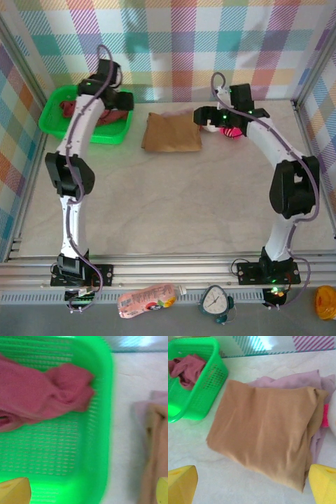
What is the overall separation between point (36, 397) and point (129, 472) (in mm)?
198

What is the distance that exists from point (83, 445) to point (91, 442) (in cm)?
4.3

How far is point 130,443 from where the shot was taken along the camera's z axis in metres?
0.296

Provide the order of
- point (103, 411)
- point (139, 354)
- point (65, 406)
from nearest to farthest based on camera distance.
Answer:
point (103, 411) < point (65, 406) < point (139, 354)

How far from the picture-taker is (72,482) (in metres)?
0.274

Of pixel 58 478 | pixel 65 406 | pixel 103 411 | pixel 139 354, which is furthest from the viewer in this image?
pixel 139 354

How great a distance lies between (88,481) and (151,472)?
91 mm

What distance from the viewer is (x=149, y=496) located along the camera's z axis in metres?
0.231

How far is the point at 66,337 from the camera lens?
237 millimetres

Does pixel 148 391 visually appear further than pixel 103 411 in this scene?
Yes

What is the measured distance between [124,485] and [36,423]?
186 millimetres

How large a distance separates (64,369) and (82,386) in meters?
0.041

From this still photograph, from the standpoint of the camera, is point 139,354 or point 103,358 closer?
point 103,358

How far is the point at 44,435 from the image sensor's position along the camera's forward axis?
0.296 meters

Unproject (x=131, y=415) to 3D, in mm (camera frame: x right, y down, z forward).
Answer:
(87, -9, 305)

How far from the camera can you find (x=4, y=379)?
0.871ft

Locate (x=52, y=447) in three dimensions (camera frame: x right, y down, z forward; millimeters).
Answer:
(-54, 48, 292)

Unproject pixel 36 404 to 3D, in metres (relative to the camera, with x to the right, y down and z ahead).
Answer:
(-0.070, -0.023, 0.252)

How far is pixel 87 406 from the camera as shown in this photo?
27.2cm

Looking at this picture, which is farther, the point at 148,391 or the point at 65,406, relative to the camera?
the point at 148,391

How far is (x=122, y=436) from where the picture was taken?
0.982 feet

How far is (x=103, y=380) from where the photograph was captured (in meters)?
0.223

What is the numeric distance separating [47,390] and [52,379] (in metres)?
0.022
